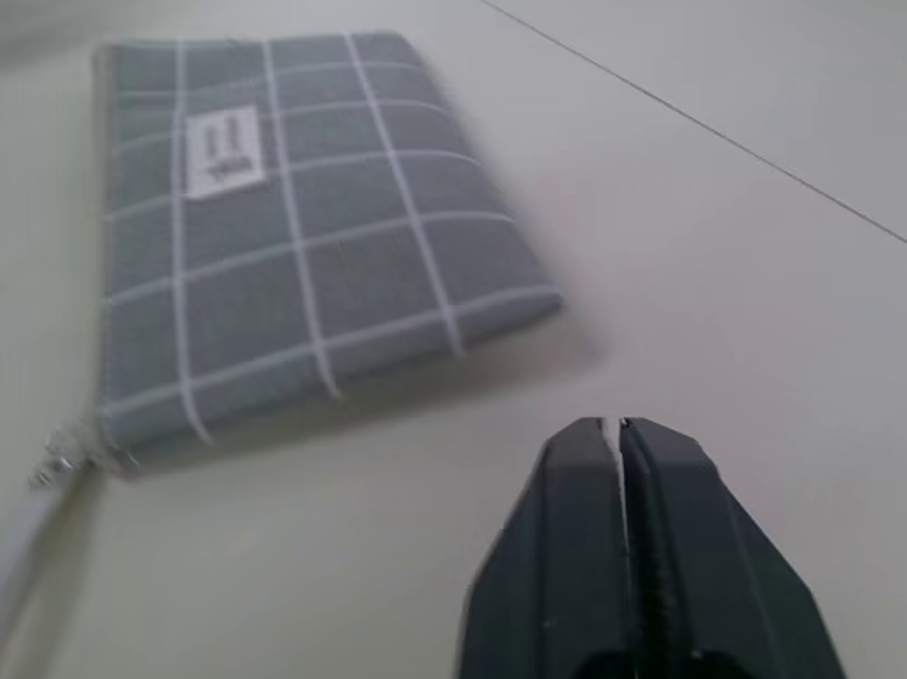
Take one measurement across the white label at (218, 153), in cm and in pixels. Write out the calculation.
Actual size ≈ 2.5 cm
Opposite edges: (188, 157), (260, 148)
Size in pixels = √((260 − 188)² + (157 − 148)²) = 73 px
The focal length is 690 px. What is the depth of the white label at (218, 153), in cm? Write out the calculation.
Depth = focal length × actual size / size in pixels = 690 × 2.5 / 73 = 23.6 cm
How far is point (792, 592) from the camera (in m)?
0.07
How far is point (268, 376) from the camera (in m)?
0.18
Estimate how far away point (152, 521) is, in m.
0.17
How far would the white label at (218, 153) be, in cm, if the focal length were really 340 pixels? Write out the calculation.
Depth = focal length × actual size / size in pixels = 340 × 2.5 / 73 = 11.6 cm
